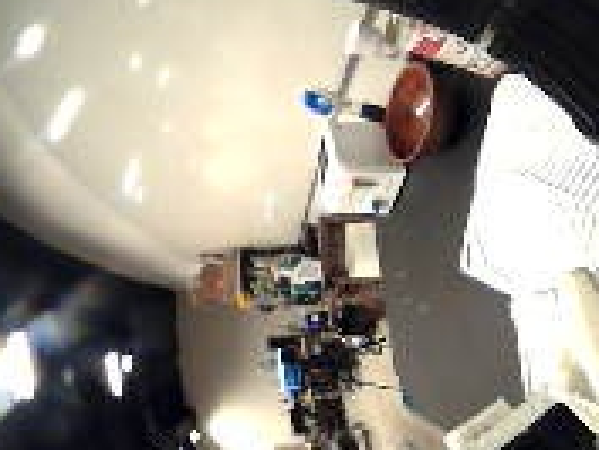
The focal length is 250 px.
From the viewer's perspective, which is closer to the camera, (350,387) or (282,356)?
(350,387)

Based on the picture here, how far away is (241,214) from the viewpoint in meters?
1.747

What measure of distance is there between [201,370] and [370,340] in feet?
14.022

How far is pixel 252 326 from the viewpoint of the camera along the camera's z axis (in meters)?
5.733

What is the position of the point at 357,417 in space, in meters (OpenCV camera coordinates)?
(0.796, 3.567, 4.005)

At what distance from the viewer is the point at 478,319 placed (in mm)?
336

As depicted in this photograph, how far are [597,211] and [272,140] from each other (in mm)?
1028

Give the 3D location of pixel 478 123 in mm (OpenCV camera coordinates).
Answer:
(285, -171, 330)

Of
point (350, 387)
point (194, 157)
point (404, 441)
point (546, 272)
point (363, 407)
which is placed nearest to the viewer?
point (546, 272)

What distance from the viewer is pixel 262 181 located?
4.361 feet

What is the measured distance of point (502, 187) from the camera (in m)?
0.275

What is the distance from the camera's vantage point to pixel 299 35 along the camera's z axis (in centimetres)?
57.7

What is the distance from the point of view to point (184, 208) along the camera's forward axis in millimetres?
1641

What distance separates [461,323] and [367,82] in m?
0.713

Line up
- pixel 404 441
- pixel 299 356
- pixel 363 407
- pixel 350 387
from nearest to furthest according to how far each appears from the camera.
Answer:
1. pixel 404 441
2. pixel 363 407
3. pixel 350 387
4. pixel 299 356

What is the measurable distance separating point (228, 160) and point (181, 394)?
6196mm

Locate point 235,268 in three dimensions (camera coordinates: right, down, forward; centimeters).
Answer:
(-62.4, 41.6, 251.1)

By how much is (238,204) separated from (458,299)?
1393mm

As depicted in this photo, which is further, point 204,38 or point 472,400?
point 204,38

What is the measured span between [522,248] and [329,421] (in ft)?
18.508

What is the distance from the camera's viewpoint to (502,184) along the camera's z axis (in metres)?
0.275

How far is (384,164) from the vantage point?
0.598 metres

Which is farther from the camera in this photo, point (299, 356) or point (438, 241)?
point (299, 356)
